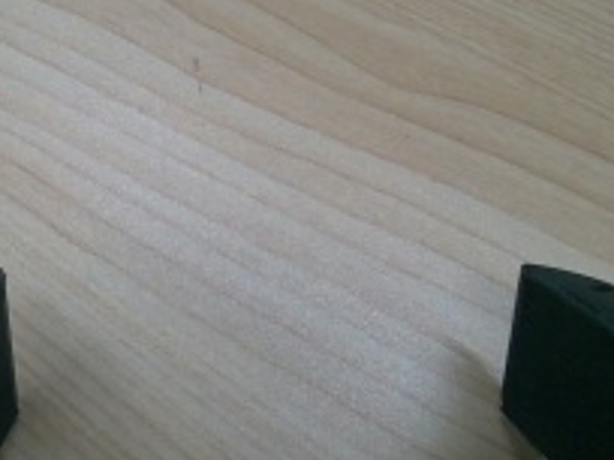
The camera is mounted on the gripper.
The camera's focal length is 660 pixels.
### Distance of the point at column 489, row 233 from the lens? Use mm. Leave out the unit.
124

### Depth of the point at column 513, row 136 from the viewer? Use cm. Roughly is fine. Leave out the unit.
14

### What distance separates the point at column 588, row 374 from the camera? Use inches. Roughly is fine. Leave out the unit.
3

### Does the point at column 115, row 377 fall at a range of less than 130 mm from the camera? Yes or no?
Yes.

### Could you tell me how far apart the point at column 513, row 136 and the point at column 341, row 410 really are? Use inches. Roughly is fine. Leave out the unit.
3

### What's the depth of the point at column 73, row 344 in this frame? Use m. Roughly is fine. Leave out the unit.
0.10

